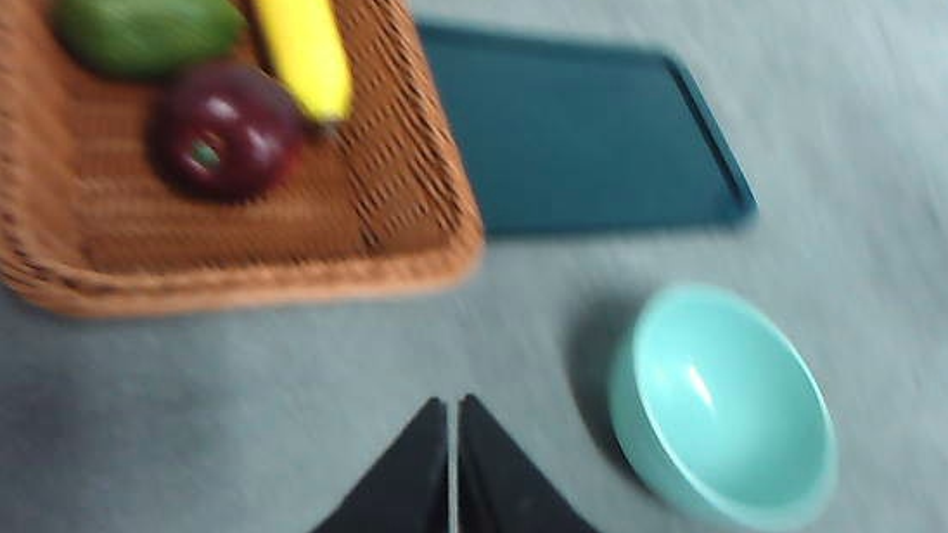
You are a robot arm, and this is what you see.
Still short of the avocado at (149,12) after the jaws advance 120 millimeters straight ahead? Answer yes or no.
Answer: Yes
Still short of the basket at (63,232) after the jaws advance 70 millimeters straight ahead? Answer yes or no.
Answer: Yes
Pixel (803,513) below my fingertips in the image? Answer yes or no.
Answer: Yes
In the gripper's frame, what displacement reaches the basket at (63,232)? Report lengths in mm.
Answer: Left by 155 millimeters, down by 38 millimeters, forward by 186 millimeters
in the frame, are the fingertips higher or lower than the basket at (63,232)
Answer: Lower
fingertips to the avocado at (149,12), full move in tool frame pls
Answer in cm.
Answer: Left by 13.4 centimeters, up by 4.0 centimeters, forward by 25.1 centimeters
